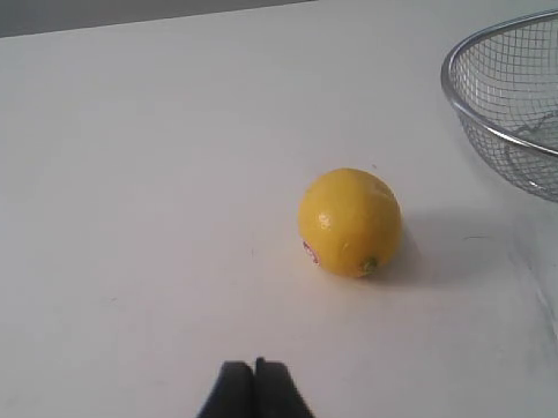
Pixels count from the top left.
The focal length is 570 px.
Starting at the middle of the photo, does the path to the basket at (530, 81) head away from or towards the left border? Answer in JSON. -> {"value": "away from"}
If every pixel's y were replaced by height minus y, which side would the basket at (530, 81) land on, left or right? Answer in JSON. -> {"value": "right"}
